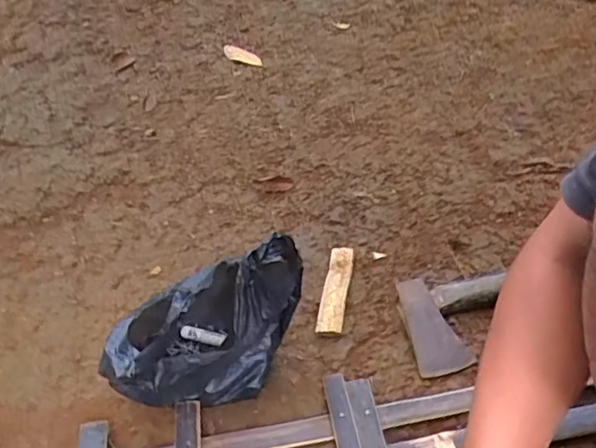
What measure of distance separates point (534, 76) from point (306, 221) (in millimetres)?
556

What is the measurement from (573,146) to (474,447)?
70.0 cm

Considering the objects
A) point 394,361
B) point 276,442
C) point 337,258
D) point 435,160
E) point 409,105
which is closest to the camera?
point 276,442

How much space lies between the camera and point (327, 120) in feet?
3.398

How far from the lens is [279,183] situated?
925mm

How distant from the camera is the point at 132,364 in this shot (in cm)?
55.2

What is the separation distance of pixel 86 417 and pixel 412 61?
0.863 meters

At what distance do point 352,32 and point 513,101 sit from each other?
15.00 inches

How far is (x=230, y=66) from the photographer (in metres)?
1.149

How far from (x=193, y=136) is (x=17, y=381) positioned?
498 millimetres

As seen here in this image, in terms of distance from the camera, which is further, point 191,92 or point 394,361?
point 191,92

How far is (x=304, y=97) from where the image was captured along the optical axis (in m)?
1.087

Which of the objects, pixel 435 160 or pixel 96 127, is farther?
pixel 96 127

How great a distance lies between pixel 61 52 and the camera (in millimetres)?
1295

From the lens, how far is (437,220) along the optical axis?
85.0cm

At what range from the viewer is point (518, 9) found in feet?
4.233

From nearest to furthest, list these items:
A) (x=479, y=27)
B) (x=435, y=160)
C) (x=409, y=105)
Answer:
(x=435, y=160), (x=409, y=105), (x=479, y=27)

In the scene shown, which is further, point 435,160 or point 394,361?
point 435,160

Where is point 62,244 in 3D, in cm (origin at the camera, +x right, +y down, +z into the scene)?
(-34.3, 2.9, 85.7)

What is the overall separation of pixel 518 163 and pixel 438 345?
389 mm

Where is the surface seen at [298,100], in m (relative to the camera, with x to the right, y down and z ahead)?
(0.001, -0.227, 1.081)

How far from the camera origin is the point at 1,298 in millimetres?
787

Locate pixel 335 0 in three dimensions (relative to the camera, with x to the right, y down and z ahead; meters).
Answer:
(0.085, -0.508, 1.337)
